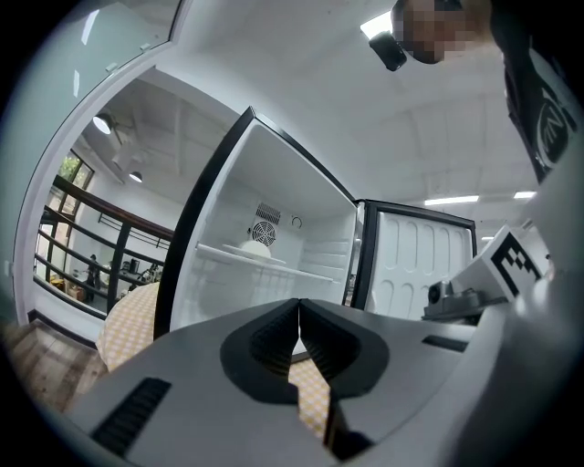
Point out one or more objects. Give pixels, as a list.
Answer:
- plate (251, 255)

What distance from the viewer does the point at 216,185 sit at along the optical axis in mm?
168

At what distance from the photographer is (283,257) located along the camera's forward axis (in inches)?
18.82

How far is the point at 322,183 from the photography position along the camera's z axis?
0.340 metres

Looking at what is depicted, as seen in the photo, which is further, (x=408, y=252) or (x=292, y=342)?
(x=408, y=252)

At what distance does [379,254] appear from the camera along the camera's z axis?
1.106 ft

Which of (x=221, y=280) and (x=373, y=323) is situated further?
(x=221, y=280)

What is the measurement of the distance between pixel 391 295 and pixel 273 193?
1.489 feet

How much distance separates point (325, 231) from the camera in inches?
18.51

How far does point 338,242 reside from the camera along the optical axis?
1.370ft

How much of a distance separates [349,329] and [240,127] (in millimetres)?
283

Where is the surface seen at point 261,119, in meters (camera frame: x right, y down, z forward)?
(-0.060, -0.209, 0.209)

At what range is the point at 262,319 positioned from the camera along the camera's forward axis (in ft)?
0.240

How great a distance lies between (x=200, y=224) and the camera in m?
0.155

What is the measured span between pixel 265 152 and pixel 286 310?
30.1 cm

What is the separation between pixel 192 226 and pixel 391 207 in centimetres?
47.1

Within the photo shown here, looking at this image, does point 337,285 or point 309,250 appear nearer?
point 337,285

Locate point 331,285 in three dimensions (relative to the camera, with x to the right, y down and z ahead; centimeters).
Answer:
(11.1, 15.3, 38.1)
